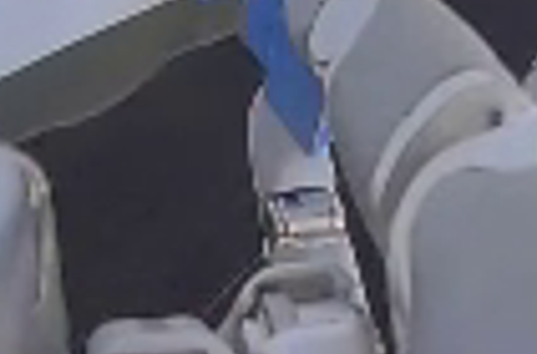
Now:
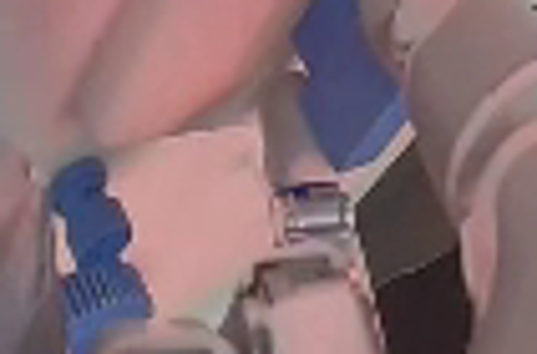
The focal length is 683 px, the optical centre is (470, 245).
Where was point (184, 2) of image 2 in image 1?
out of view
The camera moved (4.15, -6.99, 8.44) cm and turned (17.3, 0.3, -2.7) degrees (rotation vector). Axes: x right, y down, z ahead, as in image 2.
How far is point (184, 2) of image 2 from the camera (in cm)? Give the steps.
Same point in image 1: out of view, so can't triangulate
Depth ≈ 10.9 cm
